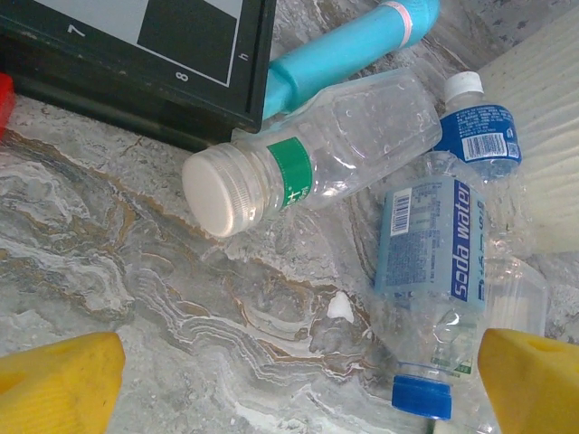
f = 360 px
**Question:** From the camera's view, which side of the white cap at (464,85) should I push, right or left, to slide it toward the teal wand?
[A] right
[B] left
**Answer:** A

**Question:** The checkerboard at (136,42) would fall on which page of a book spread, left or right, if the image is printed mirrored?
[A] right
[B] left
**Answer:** A

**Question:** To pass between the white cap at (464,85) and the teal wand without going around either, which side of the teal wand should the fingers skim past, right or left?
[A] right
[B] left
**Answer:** A

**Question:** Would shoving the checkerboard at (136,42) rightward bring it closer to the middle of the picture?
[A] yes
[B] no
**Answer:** A

